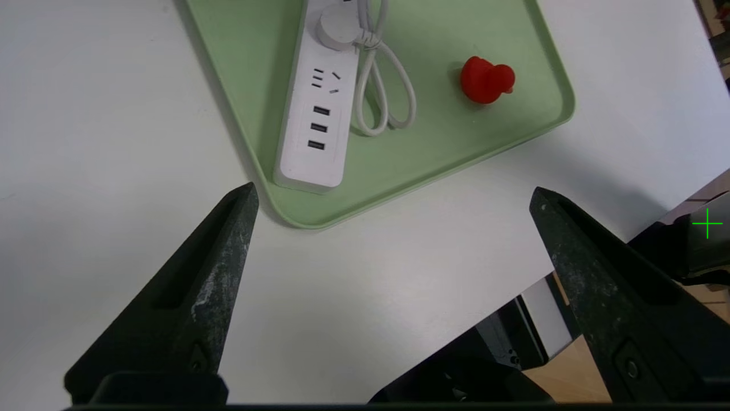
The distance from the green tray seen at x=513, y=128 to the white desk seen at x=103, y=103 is 37.3 centimetres.
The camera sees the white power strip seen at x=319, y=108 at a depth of 27.9 centimetres.
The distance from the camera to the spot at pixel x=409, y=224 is 33.4 centimetres.
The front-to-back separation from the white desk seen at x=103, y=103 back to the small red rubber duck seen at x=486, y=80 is 10.5 centimetres.
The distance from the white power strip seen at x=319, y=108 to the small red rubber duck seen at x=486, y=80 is 18.0 centimetres.
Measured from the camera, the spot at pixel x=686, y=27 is 58.0 centimetres away.
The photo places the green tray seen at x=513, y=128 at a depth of 39.7 centimetres.
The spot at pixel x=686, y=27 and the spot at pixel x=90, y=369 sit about 82.4 centimetres from each other.
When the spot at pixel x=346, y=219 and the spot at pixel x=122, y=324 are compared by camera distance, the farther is the spot at pixel x=346, y=219.
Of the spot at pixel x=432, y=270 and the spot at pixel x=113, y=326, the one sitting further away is the spot at pixel x=432, y=270.
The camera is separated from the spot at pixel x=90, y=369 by 6.3 centimetres.
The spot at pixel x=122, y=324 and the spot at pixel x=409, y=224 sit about 27.8 centimetres from each other.
